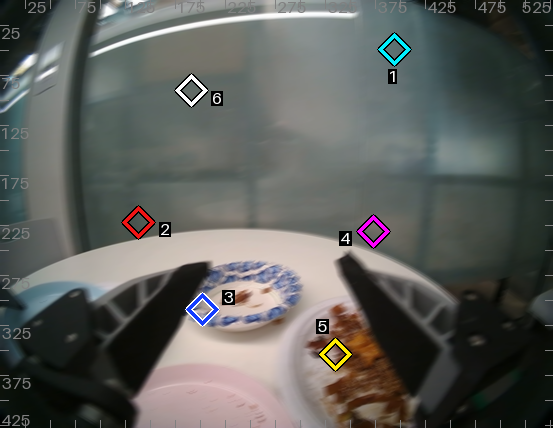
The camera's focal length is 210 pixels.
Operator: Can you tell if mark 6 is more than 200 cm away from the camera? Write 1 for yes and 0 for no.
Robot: 0
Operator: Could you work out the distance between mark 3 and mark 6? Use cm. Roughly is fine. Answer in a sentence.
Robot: They're about 85 cm apart.
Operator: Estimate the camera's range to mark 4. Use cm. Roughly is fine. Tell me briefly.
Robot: 84 cm.
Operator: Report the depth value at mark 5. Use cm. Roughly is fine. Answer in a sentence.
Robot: The depth is 23 cm.
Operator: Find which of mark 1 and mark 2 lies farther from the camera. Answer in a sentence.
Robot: Mark 2 is farther.
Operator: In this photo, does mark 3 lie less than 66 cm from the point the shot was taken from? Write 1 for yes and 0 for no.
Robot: 1
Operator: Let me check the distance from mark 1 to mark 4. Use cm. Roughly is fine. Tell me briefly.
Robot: Looks like 73 cm.
